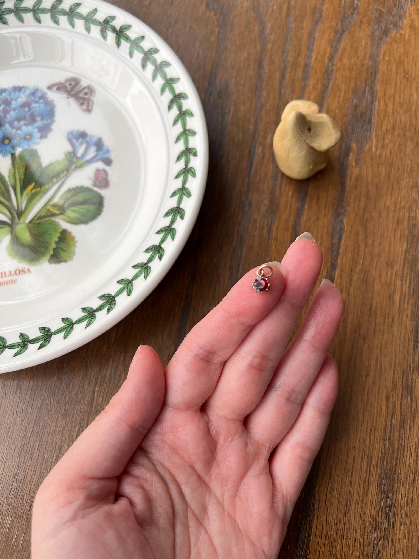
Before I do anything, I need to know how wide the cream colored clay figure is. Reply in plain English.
About 2.8 centimetres, judging by the image.
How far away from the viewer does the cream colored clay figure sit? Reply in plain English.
The cream colored clay figure sits about 27.3 centimetres away.
